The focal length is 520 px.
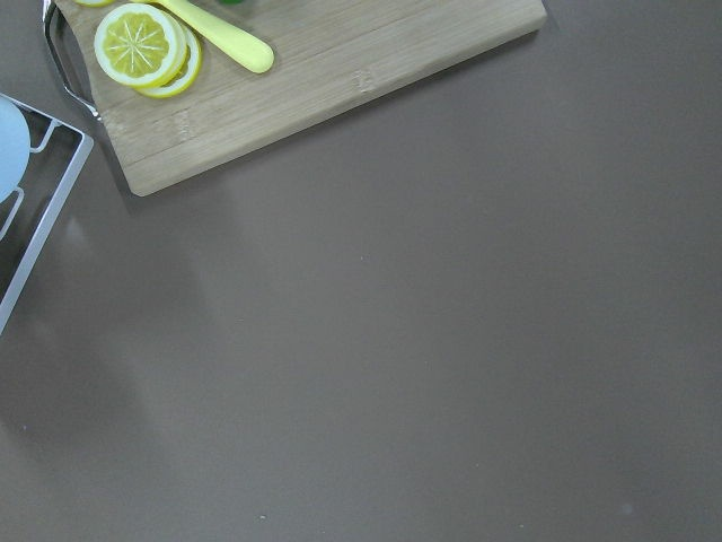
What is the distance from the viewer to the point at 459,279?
15.35 inches

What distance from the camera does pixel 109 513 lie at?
382 millimetres

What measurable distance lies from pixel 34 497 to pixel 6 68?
32.1 centimetres

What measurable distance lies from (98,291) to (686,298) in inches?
17.20

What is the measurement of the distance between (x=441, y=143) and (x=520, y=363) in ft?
0.57

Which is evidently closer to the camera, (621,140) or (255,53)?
(255,53)

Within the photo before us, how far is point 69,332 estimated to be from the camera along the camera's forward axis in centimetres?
38.7

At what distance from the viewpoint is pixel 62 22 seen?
0.39m

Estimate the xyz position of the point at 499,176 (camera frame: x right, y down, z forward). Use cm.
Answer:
(10.3, -7.3, 39.3)

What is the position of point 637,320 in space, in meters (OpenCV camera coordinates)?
(0.205, 0.034, 0.389)

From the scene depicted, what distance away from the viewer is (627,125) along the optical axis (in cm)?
39.6

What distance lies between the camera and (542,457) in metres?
0.39

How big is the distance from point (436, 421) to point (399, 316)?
0.08 m

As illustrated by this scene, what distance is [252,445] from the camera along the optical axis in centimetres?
38.4

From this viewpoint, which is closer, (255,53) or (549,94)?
(255,53)

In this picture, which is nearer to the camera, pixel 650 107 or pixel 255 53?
pixel 255 53

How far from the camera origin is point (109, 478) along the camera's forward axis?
383 mm

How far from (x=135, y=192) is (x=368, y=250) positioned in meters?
0.17

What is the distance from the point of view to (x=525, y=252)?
15.40 inches

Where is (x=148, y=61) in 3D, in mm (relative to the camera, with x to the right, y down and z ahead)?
(-147, -147, 362)

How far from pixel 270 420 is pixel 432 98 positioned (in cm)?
26.8
